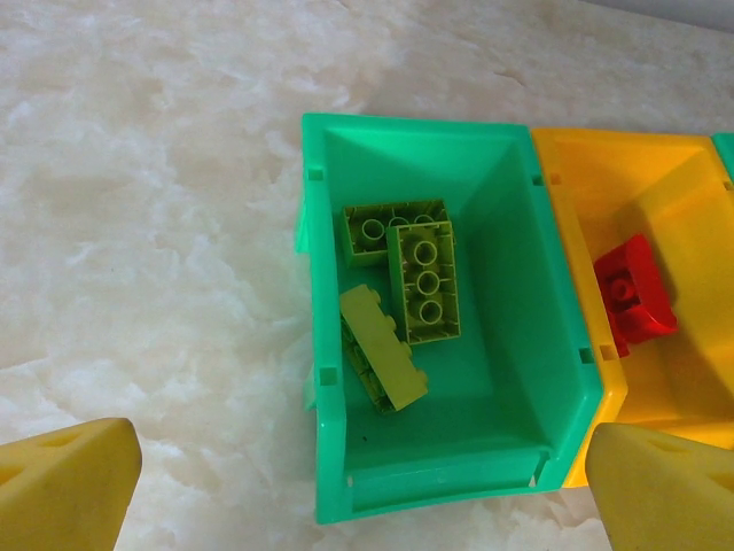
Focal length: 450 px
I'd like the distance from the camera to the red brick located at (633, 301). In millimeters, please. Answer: About 276 millimeters
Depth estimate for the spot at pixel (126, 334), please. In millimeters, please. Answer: About 237 millimeters
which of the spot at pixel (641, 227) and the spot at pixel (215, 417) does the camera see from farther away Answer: The spot at pixel (641, 227)
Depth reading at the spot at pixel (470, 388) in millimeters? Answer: About 259 millimeters
